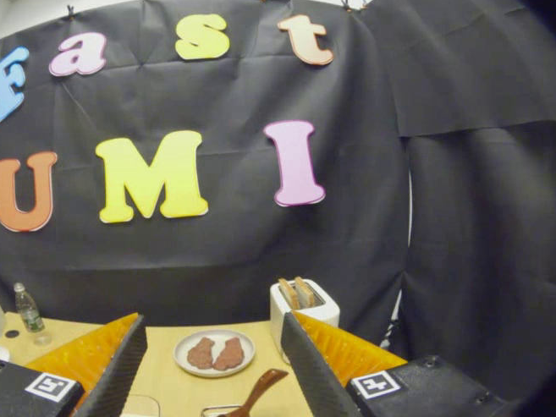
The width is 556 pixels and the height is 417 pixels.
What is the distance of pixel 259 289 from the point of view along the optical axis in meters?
0.884

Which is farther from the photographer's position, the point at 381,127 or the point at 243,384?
the point at 381,127

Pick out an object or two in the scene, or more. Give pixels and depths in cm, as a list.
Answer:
- wooden spoon [244, 414]: 28.6 cm

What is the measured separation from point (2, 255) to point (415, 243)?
1588 mm

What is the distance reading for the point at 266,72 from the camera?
89.7cm

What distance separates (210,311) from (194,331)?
0.496ft

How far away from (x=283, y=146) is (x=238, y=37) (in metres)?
0.552

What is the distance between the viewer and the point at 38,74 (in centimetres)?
60.2

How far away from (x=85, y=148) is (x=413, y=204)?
4.026 feet

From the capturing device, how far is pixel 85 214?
72.9 cm

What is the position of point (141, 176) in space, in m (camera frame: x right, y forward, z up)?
(-0.438, 0.803, 0.123)

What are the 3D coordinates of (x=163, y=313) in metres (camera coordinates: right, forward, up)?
(-0.369, 0.803, -0.410)

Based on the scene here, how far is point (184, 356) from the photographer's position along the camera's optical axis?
1.809 feet

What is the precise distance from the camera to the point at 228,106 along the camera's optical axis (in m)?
0.872

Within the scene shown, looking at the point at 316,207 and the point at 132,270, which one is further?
the point at 316,207

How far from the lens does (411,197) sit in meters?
1.008

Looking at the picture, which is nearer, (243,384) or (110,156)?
(243,384)

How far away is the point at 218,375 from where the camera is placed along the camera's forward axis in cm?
49.1
